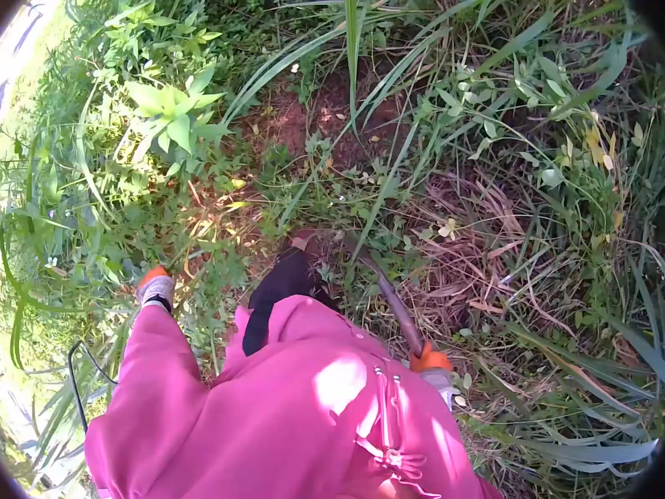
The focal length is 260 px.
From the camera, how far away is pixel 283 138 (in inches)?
41.80

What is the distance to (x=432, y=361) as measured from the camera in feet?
1.678

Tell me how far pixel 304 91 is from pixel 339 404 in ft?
3.224

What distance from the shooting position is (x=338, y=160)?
3.769ft

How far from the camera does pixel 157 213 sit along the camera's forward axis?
65.0cm

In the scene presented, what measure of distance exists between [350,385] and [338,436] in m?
0.056

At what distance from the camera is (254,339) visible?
1.168 ft

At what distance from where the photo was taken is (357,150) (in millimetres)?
1105

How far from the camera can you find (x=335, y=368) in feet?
0.715

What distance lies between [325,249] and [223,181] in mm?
580

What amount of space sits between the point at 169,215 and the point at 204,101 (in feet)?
1.937

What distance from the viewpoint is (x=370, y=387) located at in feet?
0.692

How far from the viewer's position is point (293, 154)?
1096 mm

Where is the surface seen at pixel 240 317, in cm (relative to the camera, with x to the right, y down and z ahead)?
(-15.4, 11.4, 39.8)

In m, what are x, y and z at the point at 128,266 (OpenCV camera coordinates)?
(-0.804, 0.068, 0.767)

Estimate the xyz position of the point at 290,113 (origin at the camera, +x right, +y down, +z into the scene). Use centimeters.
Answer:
(-18.9, -61.8, 103.5)
